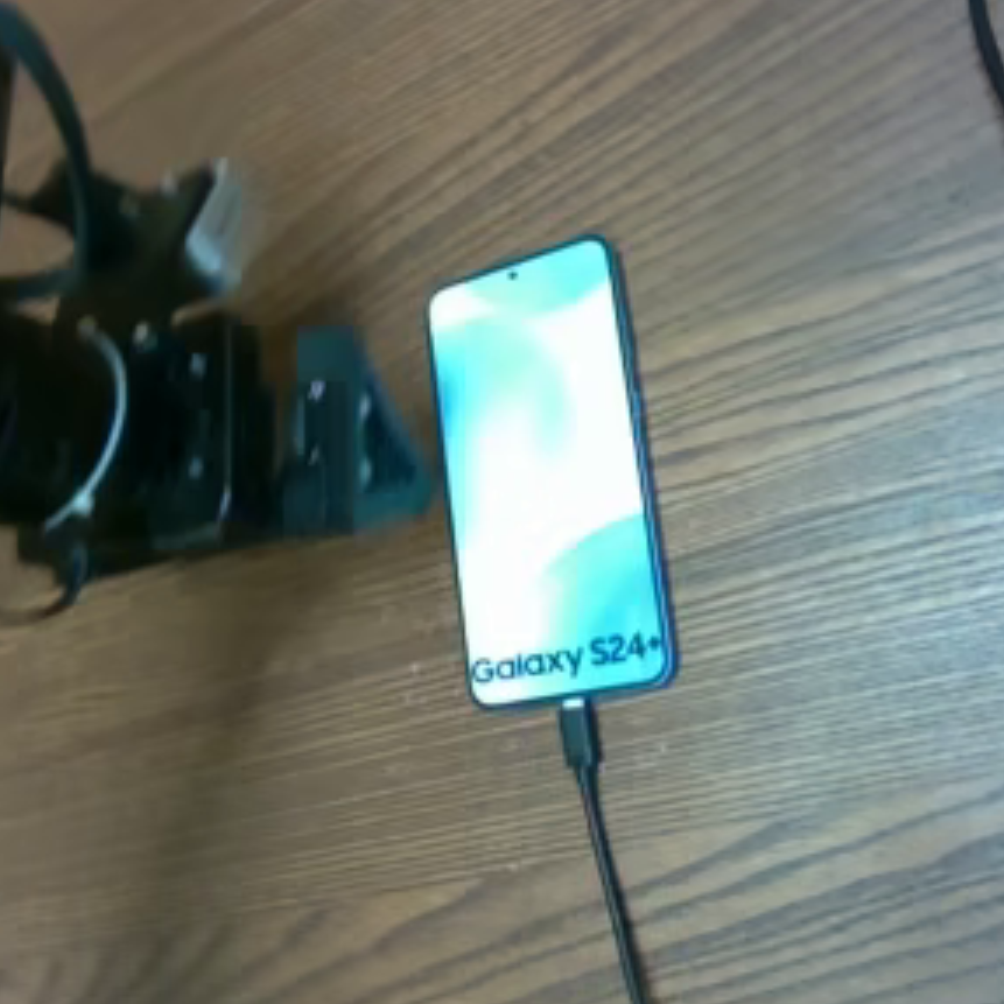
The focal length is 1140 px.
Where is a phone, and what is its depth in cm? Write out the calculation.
Pixel: (540, 404)
Edge pixels: (519, 261), (576, 695)
Apparent size = sqrt((576 - 519)^2 + (695 - 261)^2) = 438 px
Actual size: about 15.7 cm
Depth = focal length * actual size / apparent size = 1140 * 15.7 / 438 = 40.9 cm
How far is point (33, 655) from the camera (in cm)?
51.7
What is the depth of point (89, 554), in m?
0.377
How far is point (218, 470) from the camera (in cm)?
33.3
